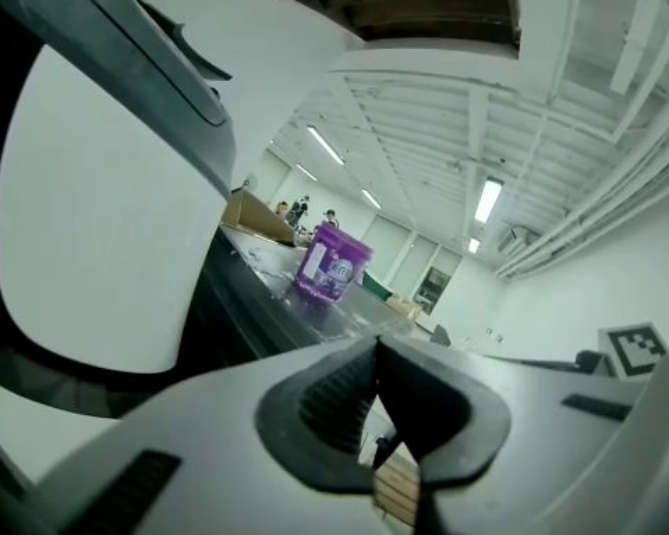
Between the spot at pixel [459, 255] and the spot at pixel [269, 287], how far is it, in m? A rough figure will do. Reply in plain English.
The 3D distance between the spot at pixel [269, 287] and the spot at pixel [459, 255] comes to 4.89 m.

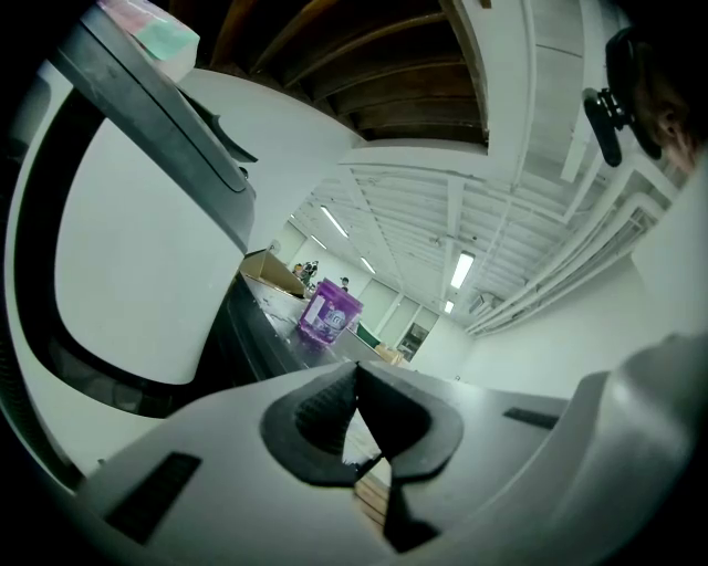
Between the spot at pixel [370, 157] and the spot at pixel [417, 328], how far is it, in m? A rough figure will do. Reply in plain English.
The 3D distance between the spot at pixel [417, 328] and the spot at pixel [370, 157] comes to 4.30 m.

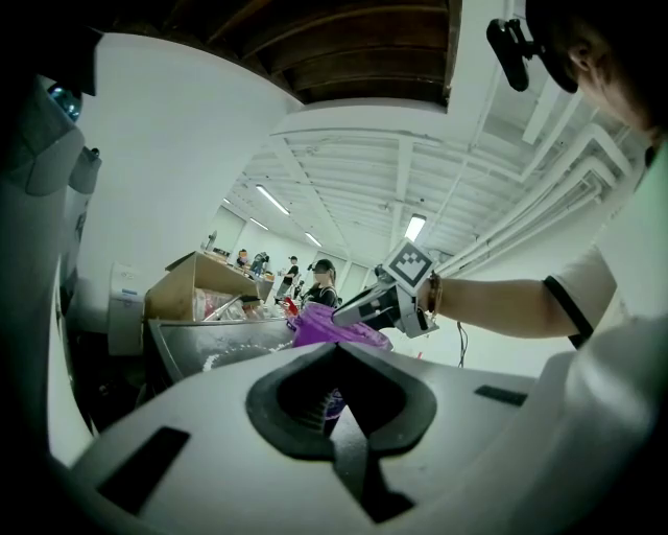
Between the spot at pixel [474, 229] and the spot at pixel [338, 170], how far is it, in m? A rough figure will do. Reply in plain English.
The 3D distance between the spot at pixel [338, 170] and the spot at pixel [474, 229] comes to 2.20 m.

